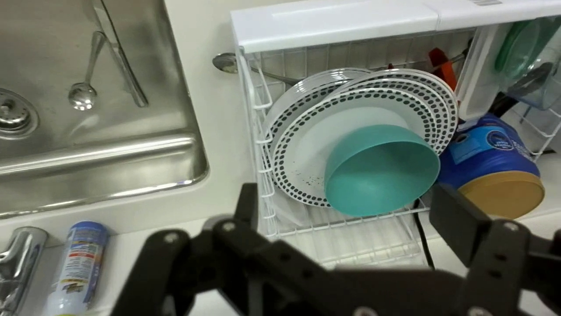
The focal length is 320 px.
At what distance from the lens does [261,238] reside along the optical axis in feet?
0.347

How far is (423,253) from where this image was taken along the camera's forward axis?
62.6 centimetres

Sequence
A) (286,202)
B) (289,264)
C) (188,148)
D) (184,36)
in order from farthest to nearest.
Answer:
(188,148), (286,202), (184,36), (289,264)

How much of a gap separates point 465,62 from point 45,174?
790 mm

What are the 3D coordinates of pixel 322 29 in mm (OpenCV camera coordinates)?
(40, -132, 329)

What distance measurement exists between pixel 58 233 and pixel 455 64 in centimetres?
77.8

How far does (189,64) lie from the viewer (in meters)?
0.454

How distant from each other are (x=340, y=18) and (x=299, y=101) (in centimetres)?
14.2

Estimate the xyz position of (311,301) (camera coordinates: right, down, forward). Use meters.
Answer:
(0.006, 0.033, 0.074)

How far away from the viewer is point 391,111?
45.9cm

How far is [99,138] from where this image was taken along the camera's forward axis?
667mm

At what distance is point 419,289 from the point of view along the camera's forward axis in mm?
88

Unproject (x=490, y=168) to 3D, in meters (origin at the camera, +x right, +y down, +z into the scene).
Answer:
(0.352, 0.016, 0.547)

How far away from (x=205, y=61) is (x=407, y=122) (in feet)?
1.013

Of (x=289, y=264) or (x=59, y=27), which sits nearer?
(x=289, y=264)

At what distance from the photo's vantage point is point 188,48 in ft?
1.438

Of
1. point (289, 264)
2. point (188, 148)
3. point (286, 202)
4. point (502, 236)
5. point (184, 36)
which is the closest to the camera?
point (289, 264)

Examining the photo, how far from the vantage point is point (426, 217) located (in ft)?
2.222

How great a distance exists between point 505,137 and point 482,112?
0.074 meters

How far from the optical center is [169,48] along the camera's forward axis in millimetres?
555

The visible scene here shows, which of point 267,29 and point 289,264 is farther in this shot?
point 267,29

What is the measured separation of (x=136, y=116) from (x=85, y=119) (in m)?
0.094

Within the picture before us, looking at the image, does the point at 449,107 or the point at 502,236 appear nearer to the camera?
the point at 502,236
